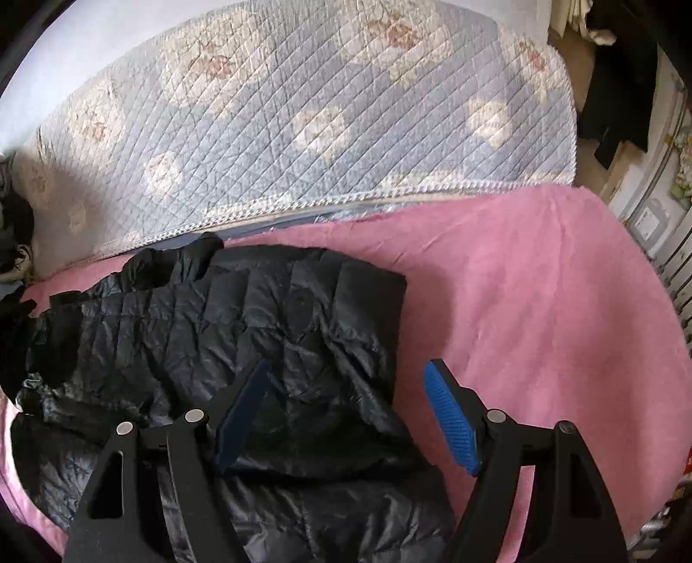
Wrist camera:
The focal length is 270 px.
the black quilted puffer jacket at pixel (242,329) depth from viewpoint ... 23.5 centimeters
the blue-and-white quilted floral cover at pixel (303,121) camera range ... 35.1 centimeters
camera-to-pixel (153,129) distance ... 31.5 centimeters
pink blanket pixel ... (541,303)
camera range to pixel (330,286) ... 25.2 centimeters
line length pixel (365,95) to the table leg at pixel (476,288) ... Not found
